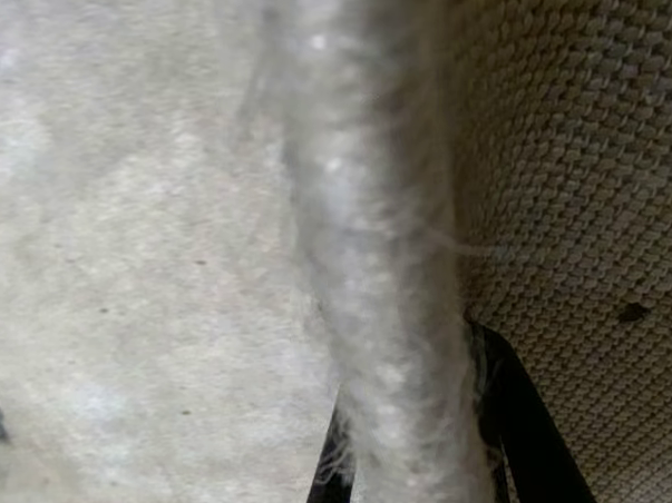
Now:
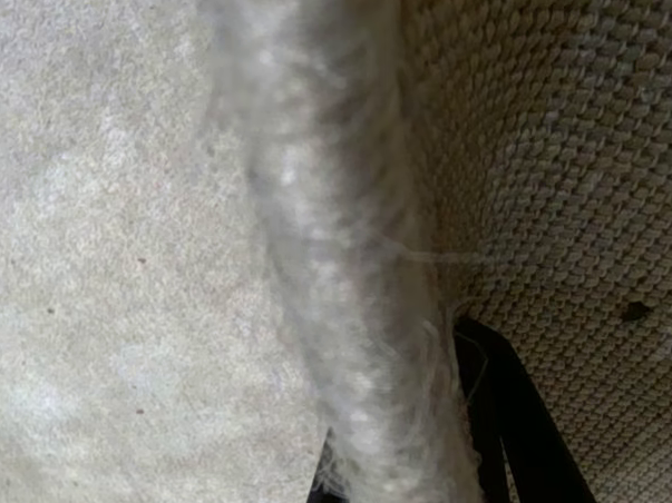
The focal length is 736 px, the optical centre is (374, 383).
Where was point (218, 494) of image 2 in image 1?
[260, 497]
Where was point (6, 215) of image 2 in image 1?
[68, 215]
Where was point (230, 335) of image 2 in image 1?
[284, 338]
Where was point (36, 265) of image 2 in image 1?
[93, 265]
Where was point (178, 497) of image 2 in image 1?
[218, 500]
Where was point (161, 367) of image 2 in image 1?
[211, 369]
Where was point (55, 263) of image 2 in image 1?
[113, 263]
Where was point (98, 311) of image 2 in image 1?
[152, 311]
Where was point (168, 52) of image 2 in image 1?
[245, 59]
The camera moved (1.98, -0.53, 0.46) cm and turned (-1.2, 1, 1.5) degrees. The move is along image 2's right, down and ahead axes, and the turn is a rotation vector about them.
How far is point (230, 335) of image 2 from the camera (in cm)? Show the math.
In image 1: (284, 338)
Lens distortion: small
Without the rotation = (284, 338) rotated by (1.2, -1, -1.5) degrees = (269, 325)
Shift in x = 269 − 230 = 39 px
Pixels from centre = 269 − 374 = -105 px
Depth = (focal length × move right − pixels from centre × move ahead) ÷ shift = (736 × 1.98 − (-105) × 0.46) ÷ 39 = (1457.28 − (-48.3)) ÷ 39 = 1505.58 ÷ 39 = 38.6 cm
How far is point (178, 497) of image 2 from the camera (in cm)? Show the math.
In image 1: (218, 500)
Lens distortion: small
Without the rotation = (218, 500) rotated by (1.2, -1, -1.5) degrees = (208, 489)
Shift in x = 208 − 178 = 30 px
Pixels from centre = 208 − 374 = -166 px
Depth = (focal length × move right − pixels from centre × move ahead) ÷ shift = (736 × 1.98 − (-166) × 0.46) ÷ 30 = (1457.28 − (-76.36)) ÷ 30 = 1533.64 ÷ 30 = 51.1 cm
